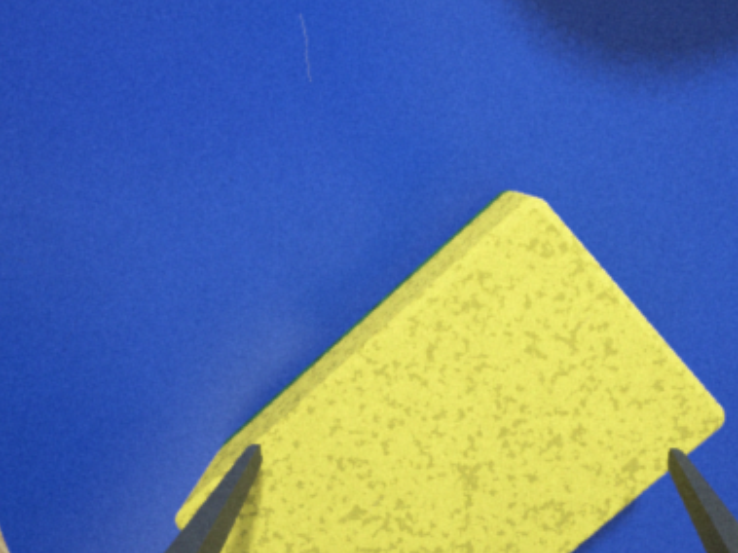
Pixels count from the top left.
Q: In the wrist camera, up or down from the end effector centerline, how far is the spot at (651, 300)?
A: Up by 1.1 cm
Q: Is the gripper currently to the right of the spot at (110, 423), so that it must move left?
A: Yes
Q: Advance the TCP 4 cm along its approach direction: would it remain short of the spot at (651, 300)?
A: Yes
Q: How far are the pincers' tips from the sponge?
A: 1.1 cm
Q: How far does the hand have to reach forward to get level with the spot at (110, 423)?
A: 3.6 cm
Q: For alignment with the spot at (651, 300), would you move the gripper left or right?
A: Right
